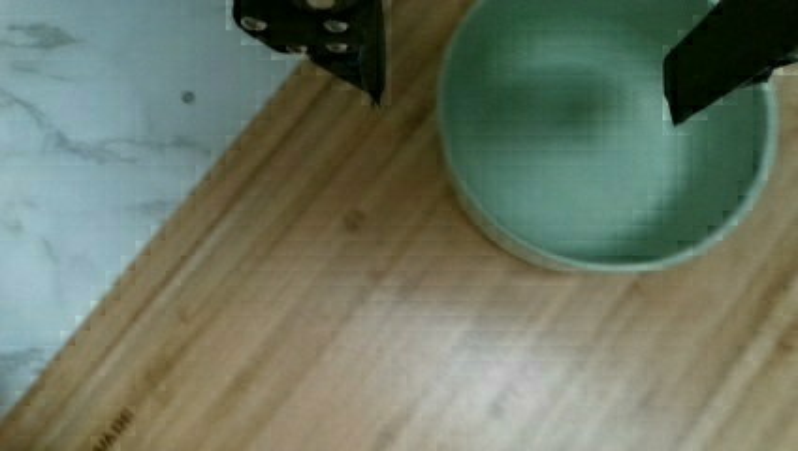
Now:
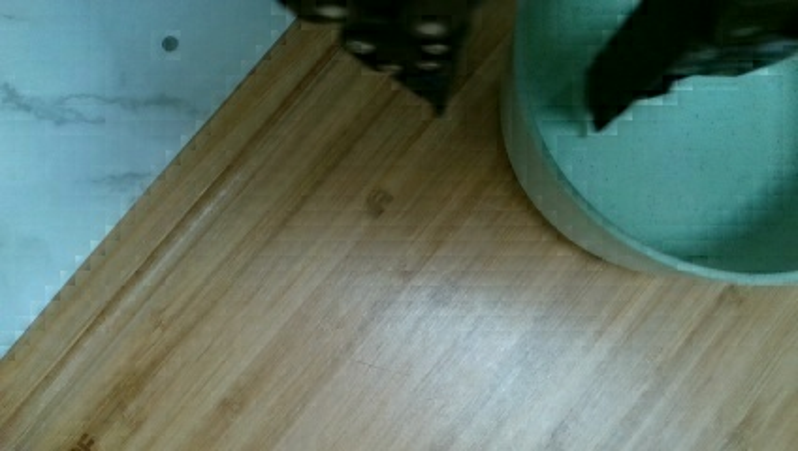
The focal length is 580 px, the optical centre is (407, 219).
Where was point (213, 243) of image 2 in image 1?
[225, 255]
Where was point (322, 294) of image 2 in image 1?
[311, 293]
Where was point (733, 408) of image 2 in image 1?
[639, 379]
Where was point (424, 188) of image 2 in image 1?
[391, 208]
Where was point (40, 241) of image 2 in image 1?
[87, 257]
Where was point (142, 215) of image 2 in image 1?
[168, 234]
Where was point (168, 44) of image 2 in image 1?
[186, 97]
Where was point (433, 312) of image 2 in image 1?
[399, 307]
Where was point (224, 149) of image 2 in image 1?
[233, 181]
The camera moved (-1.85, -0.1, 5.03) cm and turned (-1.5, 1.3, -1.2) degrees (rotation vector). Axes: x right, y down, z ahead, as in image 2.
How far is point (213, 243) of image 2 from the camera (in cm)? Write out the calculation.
In image 1: (225, 255)
Lens distortion: small
With the camera's turn undone = (225, 255) rotated by (1.5, -1.3, 1.2) degrees = (210, 236)
Shift in y = 236 − 243 = -7 px, too small to triangulate
Estimated depth ≈ 19.6 cm
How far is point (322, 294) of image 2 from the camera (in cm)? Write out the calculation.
In image 1: (311, 293)
Lens distortion: small
With the camera's turn undone = (311, 293) rotated by (1.5, -1.3, 1.2) degrees = (296, 276)
Shift in x = 296 − 322 = -26 px
Pixels from centre = 296 − 407 = -111 px
Depth = (focal length × move right − pixels from centre × move ahead) / shift = (580 × (-1.85) − (-111) × 5.03) / (-26) = (-1073 − (-558.33)) / (-26) = -514.67 / (-26) = 19.8 cm
